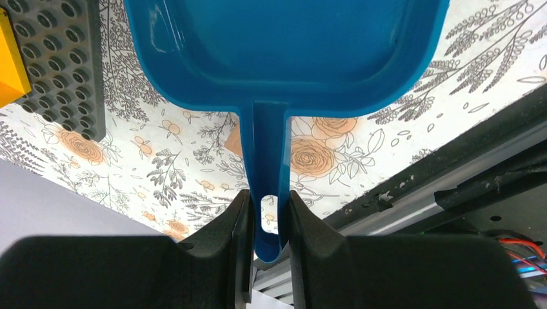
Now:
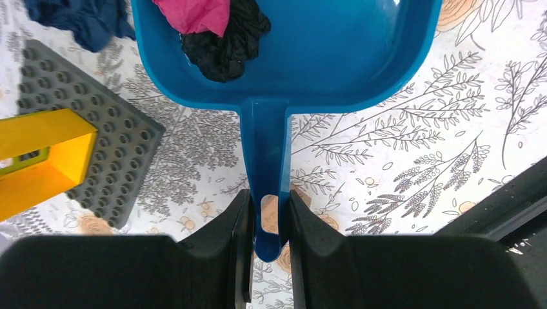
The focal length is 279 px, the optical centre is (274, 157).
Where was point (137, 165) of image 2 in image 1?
[83, 60]
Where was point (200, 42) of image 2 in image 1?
out of view
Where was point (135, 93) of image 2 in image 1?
out of view
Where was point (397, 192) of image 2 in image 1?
[448, 55]
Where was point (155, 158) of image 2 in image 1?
[103, 46]
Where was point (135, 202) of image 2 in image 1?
[104, 108]
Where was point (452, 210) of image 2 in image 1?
[535, 76]
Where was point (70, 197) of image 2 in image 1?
[28, 110]
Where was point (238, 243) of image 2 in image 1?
on the gripper
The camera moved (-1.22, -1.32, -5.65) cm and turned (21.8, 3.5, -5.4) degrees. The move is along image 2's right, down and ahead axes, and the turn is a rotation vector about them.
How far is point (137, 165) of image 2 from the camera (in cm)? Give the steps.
In image 1: (83, 60)
Lens distortion: small
Without the rotation = (83, 60) rotated by (-21.8, -3.5, 5.4) degrees = (76, 150)
Shift in x = 76 - 137 = -61 px
Pixels from centre = 76 - 274 = -198 px
Depth = (focal length * move right - pixels from centre * move ahead) / shift = (279 * (-1.22) - (-198) * (-5.65)) / (-61) = (-340.38 - 1118.7) / (-61) = -1459.08 / (-61) = 23.9 cm
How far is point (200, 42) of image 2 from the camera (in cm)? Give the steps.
In image 1: out of view, so can't triangulate
Depth ~ 12.0 cm
